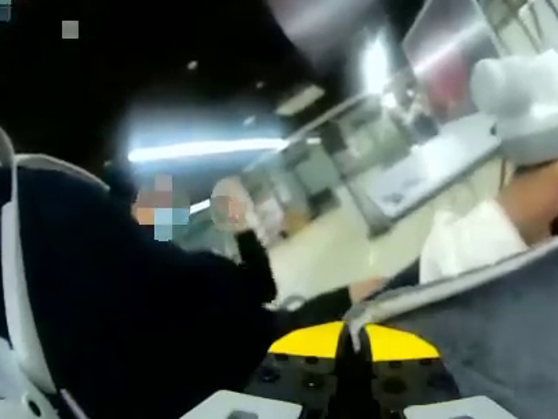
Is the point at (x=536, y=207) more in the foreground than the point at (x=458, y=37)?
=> yes
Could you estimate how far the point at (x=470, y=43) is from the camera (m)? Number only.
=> 0.330
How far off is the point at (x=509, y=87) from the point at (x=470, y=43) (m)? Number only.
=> 0.293
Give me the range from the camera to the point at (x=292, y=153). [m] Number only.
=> 5.164
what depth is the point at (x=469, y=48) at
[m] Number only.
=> 0.340
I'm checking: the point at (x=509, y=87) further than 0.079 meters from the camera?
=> yes
